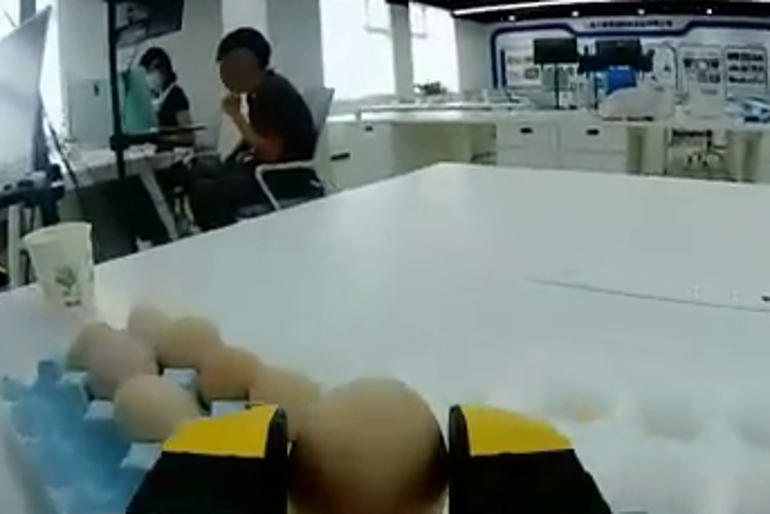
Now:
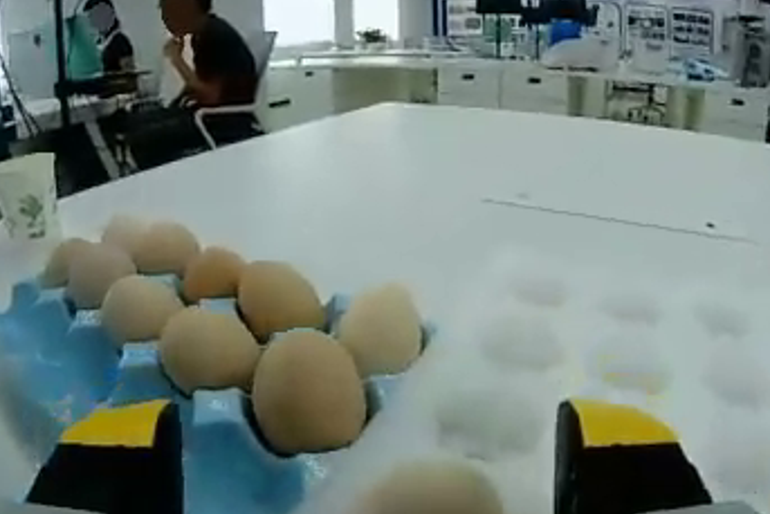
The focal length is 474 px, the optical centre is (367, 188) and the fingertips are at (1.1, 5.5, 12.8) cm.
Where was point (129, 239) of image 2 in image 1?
[150, 329]
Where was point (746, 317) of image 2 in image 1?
out of view
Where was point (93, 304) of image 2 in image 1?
[108, 395]
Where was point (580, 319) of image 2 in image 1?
[613, 431]
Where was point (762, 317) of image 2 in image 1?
out of view
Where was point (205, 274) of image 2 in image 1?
[219, 376]
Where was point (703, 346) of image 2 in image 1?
[743, 458]
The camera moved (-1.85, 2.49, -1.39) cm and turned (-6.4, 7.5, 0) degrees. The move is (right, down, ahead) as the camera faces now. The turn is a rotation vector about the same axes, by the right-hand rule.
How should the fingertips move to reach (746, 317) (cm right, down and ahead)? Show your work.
In image 1: out of view, so can't triangulate
Depth ≈ 18.0 cm
Right of the camera ≈ 19.6 cm
Down from the camera ≈ 6.7 cm
From the fingertips = (right, down, depth) - fingertips = (19.6, 6.7, 18.0) - (1.1, 5.5, 12.8) = (18.5, 1.2, 5.2) cm
Between the fingers? no
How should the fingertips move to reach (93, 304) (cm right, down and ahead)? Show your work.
In image 1: (108, 395)
Lens distortion: too large to triangulate
Depth ≈ 20.5 cm
Right of the camera ≈ -13.8 cm
Down from the camera ≈ 5.8 cm
From the fingertips = (right, down, depth) - fingertips = (-13.8, 5.8, 20.5) - (1.1, 5.5, 12.8) = (-14.9, 0.3, 7.7) cm
Between the fingers? no
